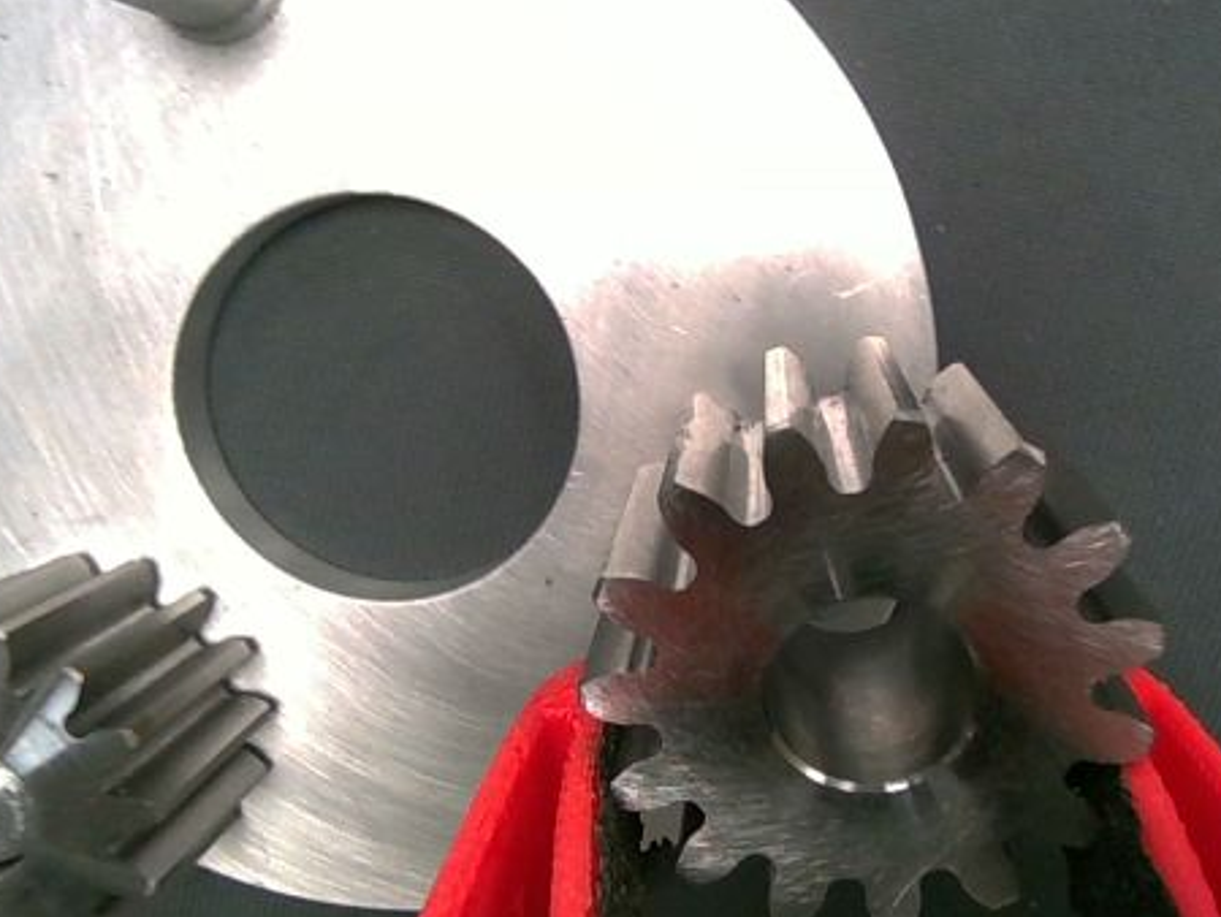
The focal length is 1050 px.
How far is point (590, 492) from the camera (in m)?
0.131
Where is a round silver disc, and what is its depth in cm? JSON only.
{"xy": [514, 42], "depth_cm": 12.2}
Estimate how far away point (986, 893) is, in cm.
8.0
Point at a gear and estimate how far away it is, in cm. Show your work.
Position in the image: (869, 676)
Opposite edges: (668, 463), (1033, 835)
Span in the image = sqrt((1033 - 668)^2 + (835 - 463)^2) = 521 px
Physical span: about 3.8 cm
Distance from the camera = focal length * physical span / span in the image = 1050 * 3.8 / 521 = 7.7 cm
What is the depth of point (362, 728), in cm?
13.6
